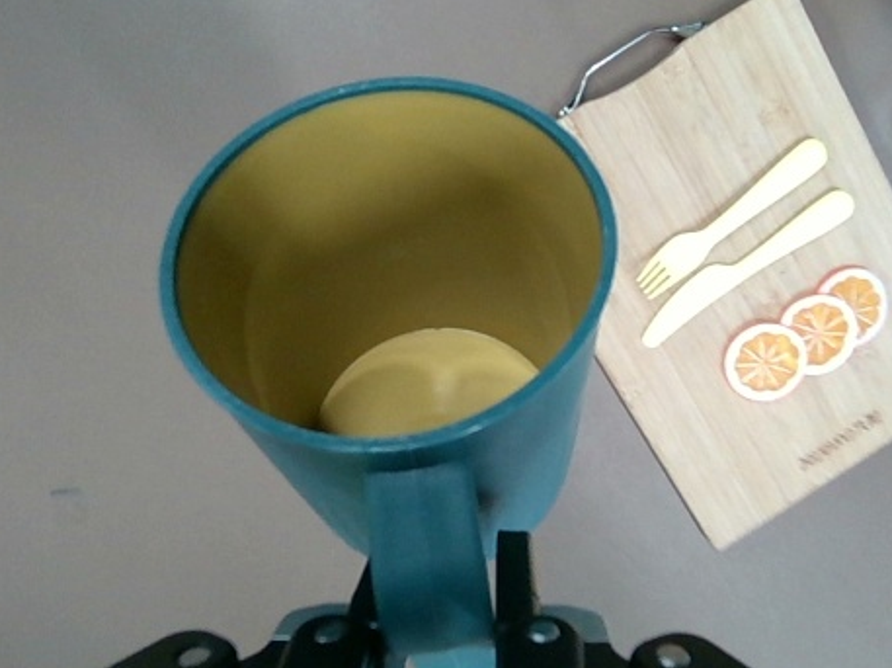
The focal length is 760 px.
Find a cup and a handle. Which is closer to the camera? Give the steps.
Cup: at (387, 270), depth ≈ 20.4 cm
Handle: at (799, 165), depth ≈ 51.3 cm
Depths: 20.4 < 51.3
Answer: cup
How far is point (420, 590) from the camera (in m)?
0.117
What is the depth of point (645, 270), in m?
0.516
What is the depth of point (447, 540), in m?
0.118
